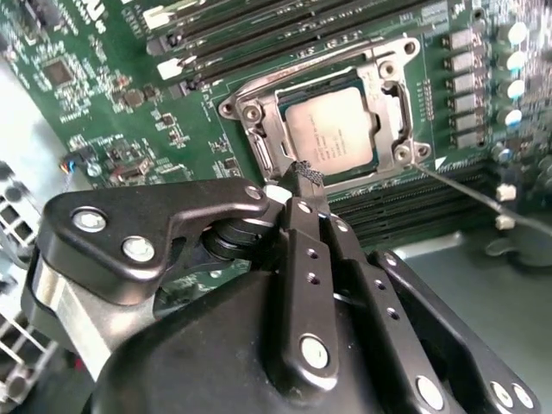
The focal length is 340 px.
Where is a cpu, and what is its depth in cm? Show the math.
Location: (332, 129)
Edge pixels: (295, 145), (370, 120)
Size in pixels = sqrt((370 - 295)**2 + (145 - 120)**2) = 79 px
True size ~ 4.1 cm
Distance from the camera = focal length * true size / size in pixels = 340 * 4.1 / 79 = 17.6 cm
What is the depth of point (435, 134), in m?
0.185
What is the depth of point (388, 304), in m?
0.088
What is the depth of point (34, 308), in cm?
7.8
